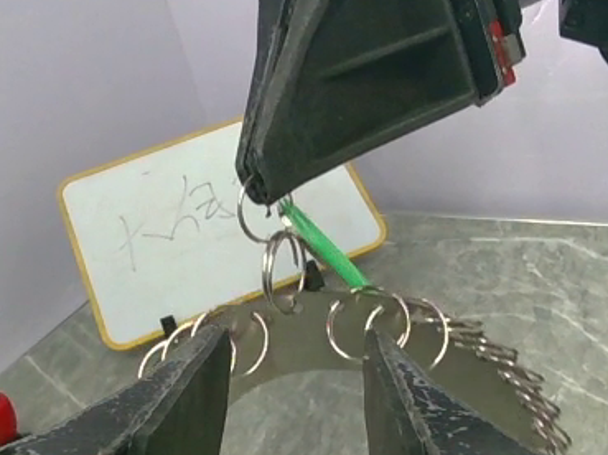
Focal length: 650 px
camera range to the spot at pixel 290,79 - 6.6 inches
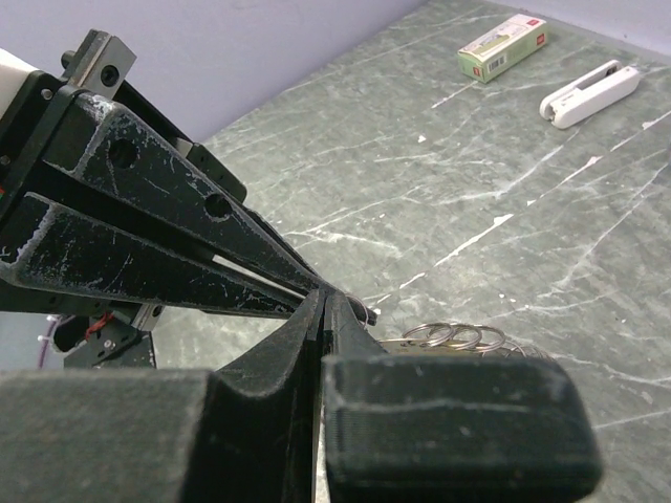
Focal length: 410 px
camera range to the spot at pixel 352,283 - 17.9 inches
